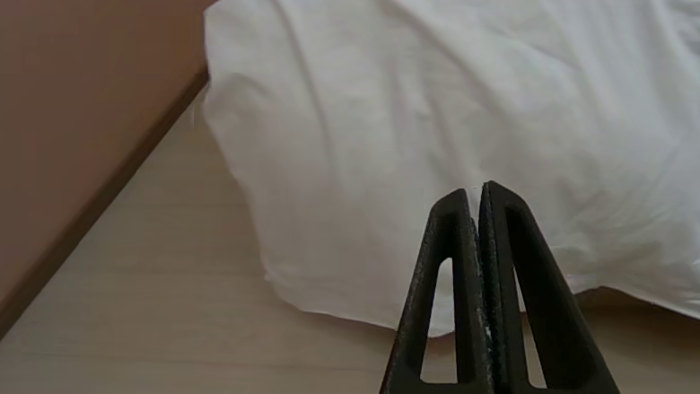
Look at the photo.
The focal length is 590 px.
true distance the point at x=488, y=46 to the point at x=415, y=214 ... 20.7 cm
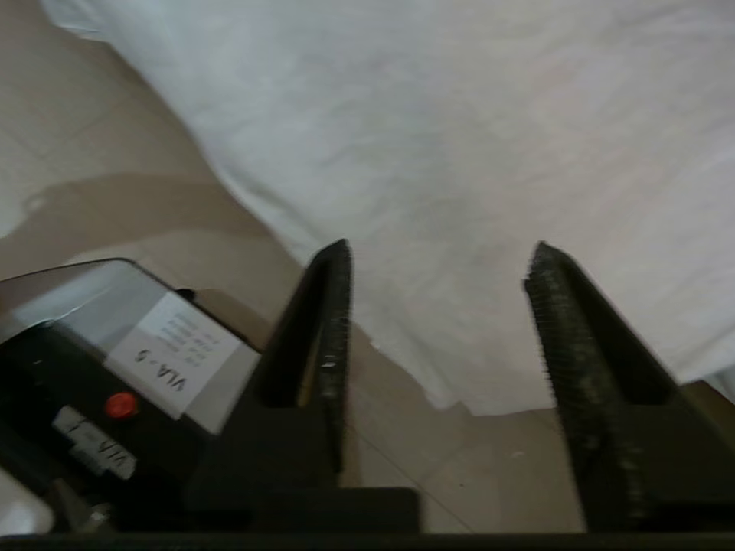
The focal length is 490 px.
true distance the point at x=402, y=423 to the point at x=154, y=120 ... 71.9 cm
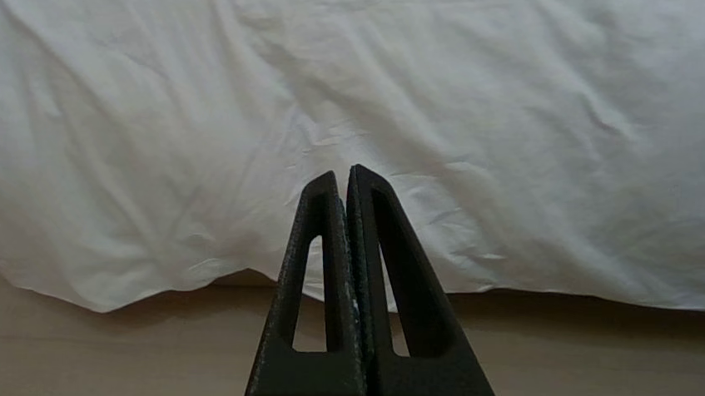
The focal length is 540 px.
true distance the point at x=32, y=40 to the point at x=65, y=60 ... 5.2 cm
